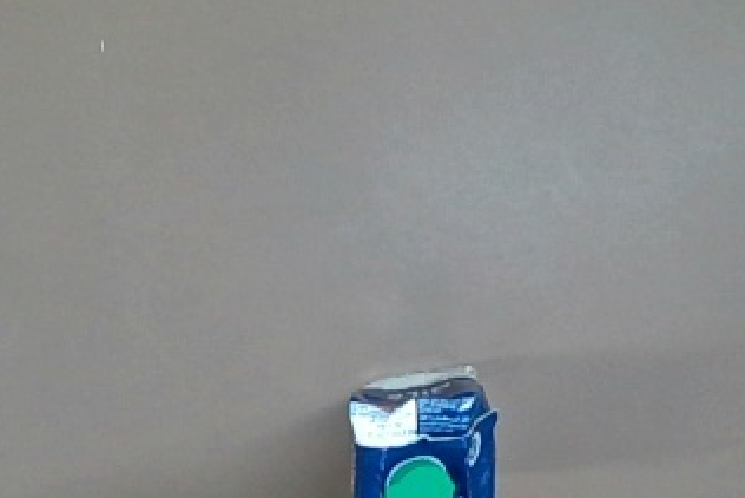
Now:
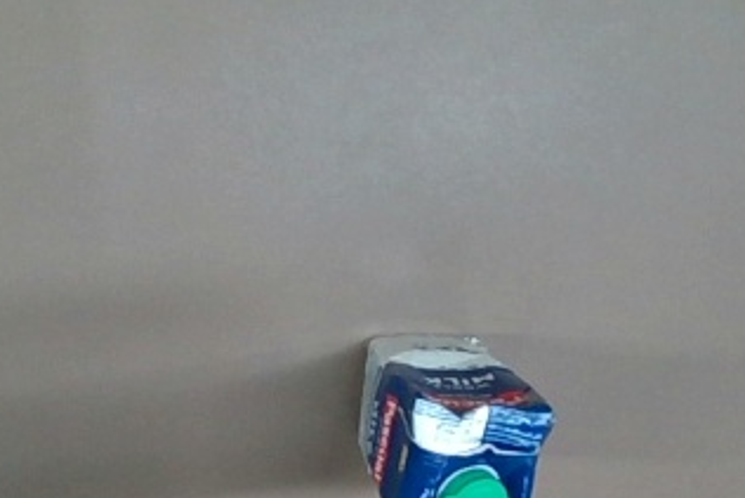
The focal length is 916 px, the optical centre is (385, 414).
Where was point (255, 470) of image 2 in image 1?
out of view
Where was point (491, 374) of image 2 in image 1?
[449, 382]
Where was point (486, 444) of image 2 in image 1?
[421, 435]
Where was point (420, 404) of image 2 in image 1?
[354, 406]
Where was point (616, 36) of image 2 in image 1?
[548, 71]
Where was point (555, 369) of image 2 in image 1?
[547, 384]
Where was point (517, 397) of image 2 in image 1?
[454, 392]
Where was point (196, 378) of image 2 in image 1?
[223, 442]
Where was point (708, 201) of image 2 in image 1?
[671, 202]
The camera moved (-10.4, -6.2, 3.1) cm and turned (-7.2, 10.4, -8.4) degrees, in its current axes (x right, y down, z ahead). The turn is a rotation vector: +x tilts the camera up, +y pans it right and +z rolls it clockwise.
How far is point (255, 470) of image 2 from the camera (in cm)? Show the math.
Match in image 1: out of view, so can't triangulate
Depth ≈ 60.0 cm
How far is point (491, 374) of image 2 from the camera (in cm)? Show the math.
Match in image 1: (449, 382)
Lens distortion: small
Without the rotation = (449, 382) rotated by (7.2, -10.4, 8.4) degrees = (295, 263)
Shift in x = 295 − 491 = -196 px
Pixels from centre = 295 − 385 = -90 px
Depth = (focal length × move right − pixels from centre × move ahead) / shift = (916 × (-10.4) − (-90) × 3.1) / (-196) = (-9526.4 − (-279)) / (-196) = -9247.4 / (-196) = 47.2 cm
